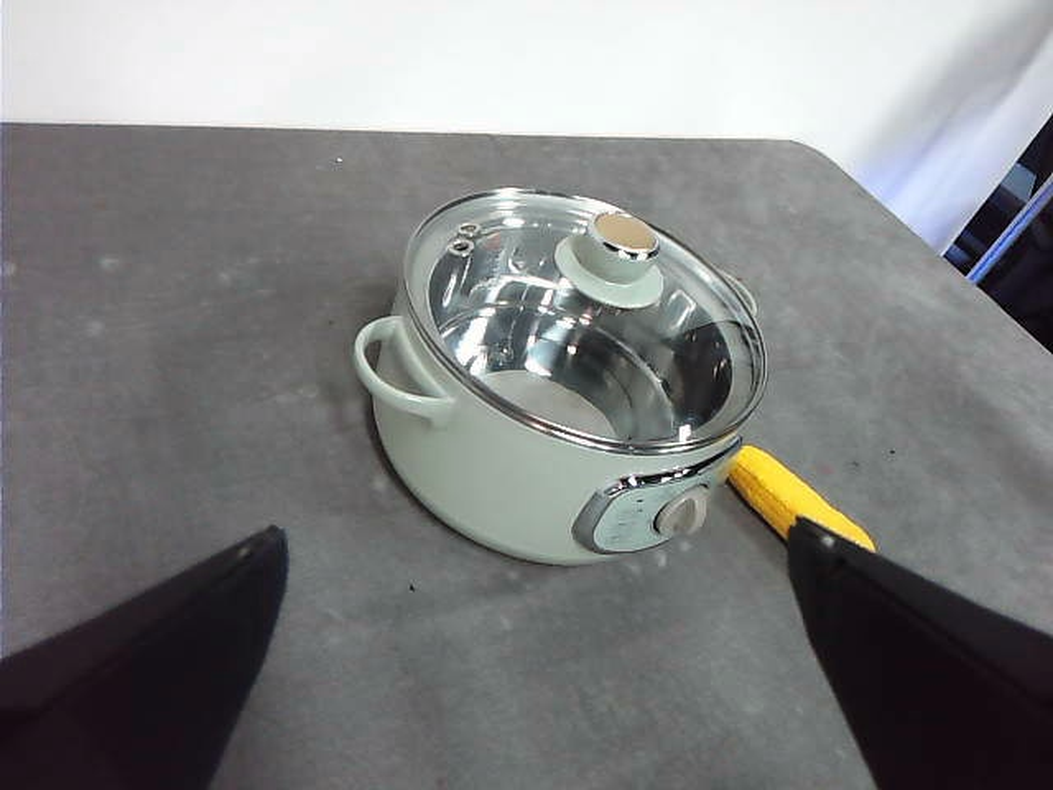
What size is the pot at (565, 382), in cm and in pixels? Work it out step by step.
Physical size ≈ 21.9 cm
Edge pixels: (397, 296), (726, 468)
Size in pixels = sqrt((726 - 397)^2 + (468 - 296)^2) = 371 px
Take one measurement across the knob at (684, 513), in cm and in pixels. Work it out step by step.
Physical size ≈ 3.6 cm
Edge pixels: (664, 534), (707, 491)
Size in pixels = sqrt((707 - 664)^2 + (534 - 491)^2) = 61 px
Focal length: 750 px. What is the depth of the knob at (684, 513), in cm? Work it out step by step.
Distance from the camera = focal length * physical size / size in pixels = 750 * 3.6 / 61 = 44.3 cm
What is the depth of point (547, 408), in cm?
57.9
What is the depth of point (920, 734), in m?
0.10
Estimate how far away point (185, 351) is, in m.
0.53
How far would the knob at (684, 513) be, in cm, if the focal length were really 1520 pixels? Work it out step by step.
Distance from the camera = focal length * physical size / size in pixels = 1520 * 3.6 / 61 = 89.7 cm
